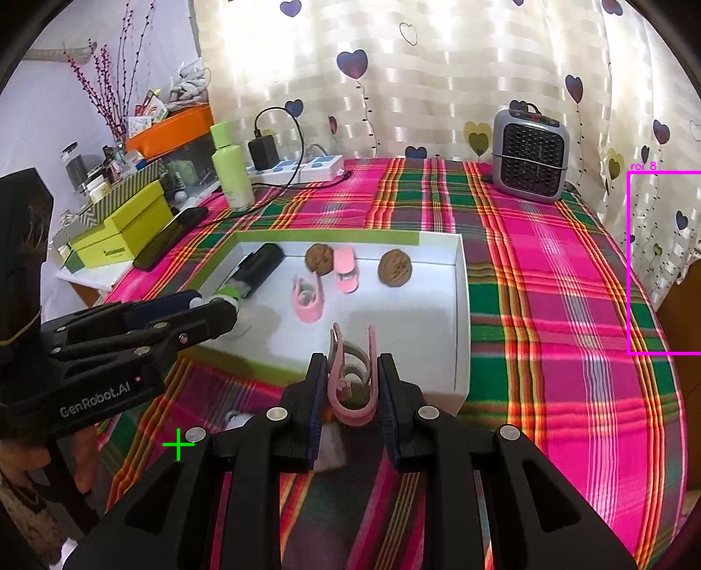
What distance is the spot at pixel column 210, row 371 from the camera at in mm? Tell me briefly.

Depth: 195 mm.

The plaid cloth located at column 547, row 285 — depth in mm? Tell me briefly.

Close to 205 mm.

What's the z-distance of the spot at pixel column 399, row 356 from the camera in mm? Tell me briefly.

The spot at pixel column 399, row 356 sits about 183 mm away.

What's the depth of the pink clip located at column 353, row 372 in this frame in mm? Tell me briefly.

115 mm from the camera.

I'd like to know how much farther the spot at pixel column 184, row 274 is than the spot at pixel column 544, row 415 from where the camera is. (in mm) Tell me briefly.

It's 178 mm farther away.

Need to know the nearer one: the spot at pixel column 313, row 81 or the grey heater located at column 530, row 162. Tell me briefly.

The grey heater located at column 530, row 162 is closer to the camera.

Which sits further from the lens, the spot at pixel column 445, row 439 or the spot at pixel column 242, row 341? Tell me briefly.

That's the spot at pixel column 242, row 341.

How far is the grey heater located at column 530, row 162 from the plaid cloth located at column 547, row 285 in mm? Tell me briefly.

Close to 200 mm.

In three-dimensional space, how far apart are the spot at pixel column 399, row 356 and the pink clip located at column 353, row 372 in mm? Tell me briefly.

Best guess: 77 mm.

